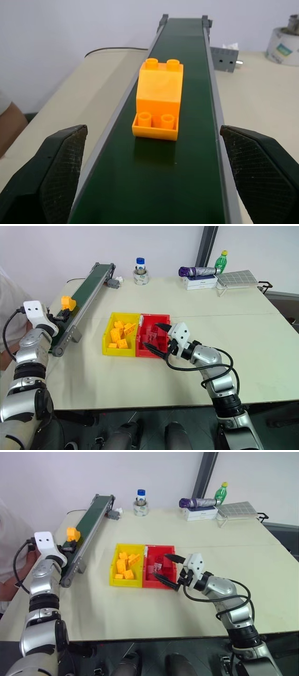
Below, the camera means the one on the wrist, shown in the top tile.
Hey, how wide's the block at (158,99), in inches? 1
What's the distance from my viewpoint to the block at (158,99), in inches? 6
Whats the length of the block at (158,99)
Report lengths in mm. 56
